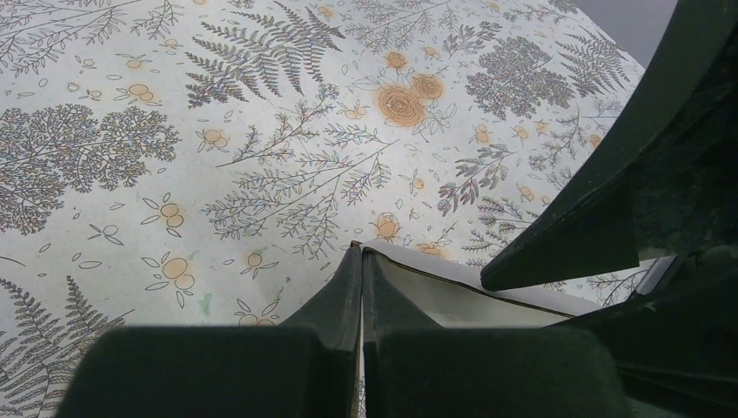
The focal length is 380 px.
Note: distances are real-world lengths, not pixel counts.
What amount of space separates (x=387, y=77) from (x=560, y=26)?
0.945ft

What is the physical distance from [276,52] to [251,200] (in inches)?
5.53

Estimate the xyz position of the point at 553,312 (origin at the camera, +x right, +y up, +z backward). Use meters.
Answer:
(0.075, -0.041, -0.153)

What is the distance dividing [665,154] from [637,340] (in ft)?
0.142

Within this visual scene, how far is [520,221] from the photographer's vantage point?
300 mm

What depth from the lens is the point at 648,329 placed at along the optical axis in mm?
81

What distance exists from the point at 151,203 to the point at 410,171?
177mm

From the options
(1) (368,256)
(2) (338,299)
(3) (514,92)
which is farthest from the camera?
(3) (514,92)

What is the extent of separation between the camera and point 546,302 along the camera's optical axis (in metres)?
0.155

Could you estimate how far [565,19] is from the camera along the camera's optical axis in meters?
0.484

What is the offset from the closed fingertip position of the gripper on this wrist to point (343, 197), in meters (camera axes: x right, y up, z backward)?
(-0.017, 0.030, -0.112)

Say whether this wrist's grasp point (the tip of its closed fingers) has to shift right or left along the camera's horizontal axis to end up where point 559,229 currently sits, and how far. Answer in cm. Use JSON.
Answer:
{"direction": "right", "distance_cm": 6.0}

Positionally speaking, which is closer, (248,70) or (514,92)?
(248,70)

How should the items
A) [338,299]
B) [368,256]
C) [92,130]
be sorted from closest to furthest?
[338,299] < [368,256] < [92,130]

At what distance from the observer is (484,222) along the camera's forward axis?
28.8cm

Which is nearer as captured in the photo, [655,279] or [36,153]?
[36,153]

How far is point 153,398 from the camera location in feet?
0.099

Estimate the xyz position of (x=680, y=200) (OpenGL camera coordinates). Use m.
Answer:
(0.083, 0.003, -0.099)

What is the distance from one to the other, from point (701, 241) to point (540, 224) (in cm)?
4.6

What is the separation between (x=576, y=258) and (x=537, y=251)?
0.57 inches

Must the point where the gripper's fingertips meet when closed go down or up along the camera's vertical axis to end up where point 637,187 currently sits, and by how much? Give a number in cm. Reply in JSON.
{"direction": "up", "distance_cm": 2.5}

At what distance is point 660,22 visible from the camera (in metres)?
0.481

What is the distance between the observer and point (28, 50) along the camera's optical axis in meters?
0.243

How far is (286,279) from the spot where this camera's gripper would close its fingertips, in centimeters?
9.1

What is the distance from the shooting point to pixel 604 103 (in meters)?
0.417

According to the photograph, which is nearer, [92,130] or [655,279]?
[92,130]

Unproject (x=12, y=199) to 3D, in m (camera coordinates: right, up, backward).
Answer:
(-0.194, 0.007, -0.200)
